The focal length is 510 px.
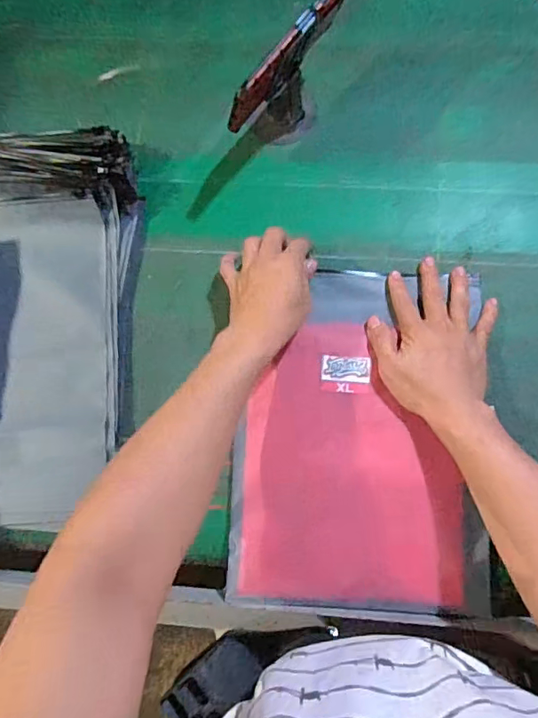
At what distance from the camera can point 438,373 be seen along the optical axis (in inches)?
18.64

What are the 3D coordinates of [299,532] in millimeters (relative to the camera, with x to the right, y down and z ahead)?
(31, 175, 498)

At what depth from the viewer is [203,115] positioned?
60.9 cm

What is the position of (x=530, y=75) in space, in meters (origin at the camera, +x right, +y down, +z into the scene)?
(0.297, -0.320, 0.583)

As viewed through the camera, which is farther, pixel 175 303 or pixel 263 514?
pixel 175 303

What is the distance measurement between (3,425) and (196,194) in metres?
0.330

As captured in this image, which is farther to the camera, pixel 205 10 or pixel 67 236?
pixel 205 10

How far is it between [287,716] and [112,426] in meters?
0.322

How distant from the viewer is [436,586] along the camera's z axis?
18.68 inches

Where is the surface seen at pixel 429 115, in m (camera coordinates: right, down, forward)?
(0.184, -0.277, 0.589)

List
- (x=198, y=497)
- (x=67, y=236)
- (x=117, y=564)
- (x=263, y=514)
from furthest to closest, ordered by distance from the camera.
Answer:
(x=67, y=236), (x=263, y=514), (x=198, y=497), (x=117, y=564)

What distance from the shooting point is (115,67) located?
2.083 ft

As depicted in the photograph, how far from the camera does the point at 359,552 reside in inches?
19.49

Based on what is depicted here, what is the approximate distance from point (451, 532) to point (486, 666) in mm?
113

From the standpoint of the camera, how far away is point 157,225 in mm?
577

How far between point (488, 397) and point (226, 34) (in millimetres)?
534

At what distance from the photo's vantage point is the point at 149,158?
0.592m

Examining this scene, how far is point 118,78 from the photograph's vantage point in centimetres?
62.9

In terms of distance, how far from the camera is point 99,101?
0.619 meters

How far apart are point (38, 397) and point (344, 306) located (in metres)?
0.343

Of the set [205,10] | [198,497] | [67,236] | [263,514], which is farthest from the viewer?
[205,10]

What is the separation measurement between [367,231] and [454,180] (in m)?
0.110

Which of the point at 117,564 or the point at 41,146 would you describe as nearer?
the point at 117,564
